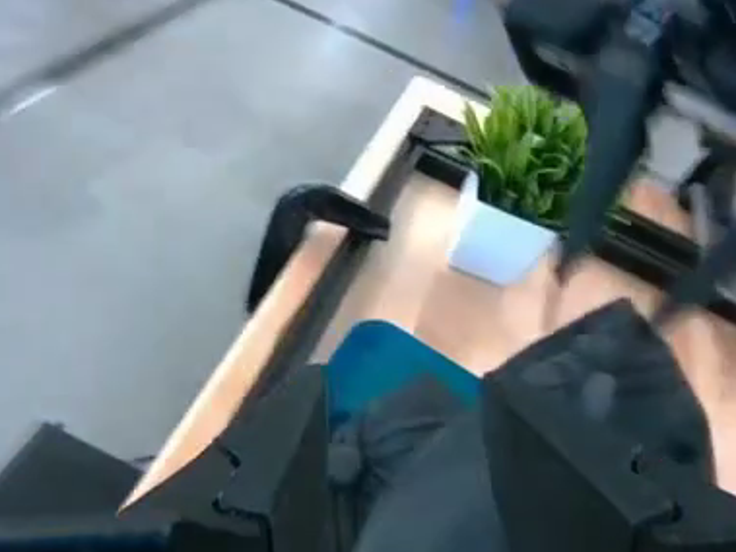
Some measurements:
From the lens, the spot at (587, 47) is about 23.9 centimetres away.
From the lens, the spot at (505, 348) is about 44.6 centimetres away.
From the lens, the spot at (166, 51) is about 206.7 centimetres away.
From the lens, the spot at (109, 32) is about 205.2 centimetres away.
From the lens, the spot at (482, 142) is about 42.9 centimetres away.
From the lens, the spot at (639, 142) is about 23.8 centimetres away.
